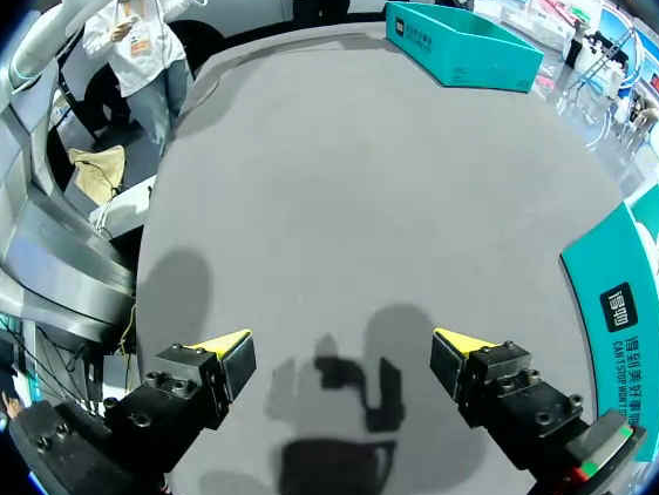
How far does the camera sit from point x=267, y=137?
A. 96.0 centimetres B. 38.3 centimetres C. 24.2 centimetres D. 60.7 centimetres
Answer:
B.
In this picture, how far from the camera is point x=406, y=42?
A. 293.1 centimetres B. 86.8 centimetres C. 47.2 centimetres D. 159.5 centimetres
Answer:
C.
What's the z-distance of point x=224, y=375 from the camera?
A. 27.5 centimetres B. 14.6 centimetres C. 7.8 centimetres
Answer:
C.
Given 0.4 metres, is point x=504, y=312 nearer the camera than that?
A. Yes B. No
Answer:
A.
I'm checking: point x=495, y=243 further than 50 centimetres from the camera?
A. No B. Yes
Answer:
A.
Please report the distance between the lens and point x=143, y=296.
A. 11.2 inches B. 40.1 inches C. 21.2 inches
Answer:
A.
